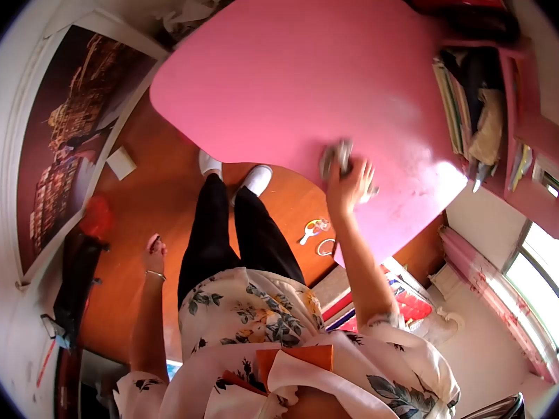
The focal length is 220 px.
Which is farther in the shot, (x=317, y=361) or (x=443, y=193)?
(x=443, y=193)

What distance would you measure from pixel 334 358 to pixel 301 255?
51.86 inches

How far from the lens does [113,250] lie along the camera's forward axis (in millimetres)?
1006

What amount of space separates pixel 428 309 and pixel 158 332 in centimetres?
287.0

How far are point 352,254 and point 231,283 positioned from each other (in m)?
0.24

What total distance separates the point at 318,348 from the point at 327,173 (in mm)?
315

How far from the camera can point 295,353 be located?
0.19 m

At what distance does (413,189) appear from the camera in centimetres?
50.0

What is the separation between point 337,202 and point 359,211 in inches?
5.36

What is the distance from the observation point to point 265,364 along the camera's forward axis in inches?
7.33

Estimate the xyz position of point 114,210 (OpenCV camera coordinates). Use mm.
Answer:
(-898, 4, 916)

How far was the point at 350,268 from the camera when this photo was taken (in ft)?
1.24

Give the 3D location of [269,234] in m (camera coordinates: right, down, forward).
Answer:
(-0.035, 0.084, 0.733)

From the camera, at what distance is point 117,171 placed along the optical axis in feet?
2.59

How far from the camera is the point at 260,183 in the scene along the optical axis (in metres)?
1.07

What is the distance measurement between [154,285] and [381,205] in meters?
0.58

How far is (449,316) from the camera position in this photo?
1958 millimetres

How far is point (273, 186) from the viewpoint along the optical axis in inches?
44.99

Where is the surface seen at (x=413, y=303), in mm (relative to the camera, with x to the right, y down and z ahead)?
(1270, 893, 1611)
